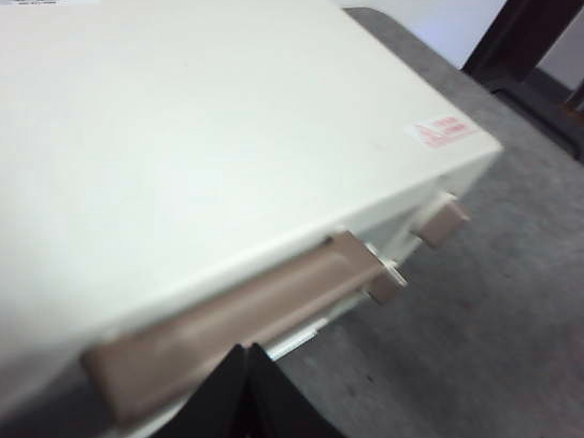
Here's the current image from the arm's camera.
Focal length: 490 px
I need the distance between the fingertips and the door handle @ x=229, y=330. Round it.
About 6 centimetres from the door handle @ x=229, y=330.
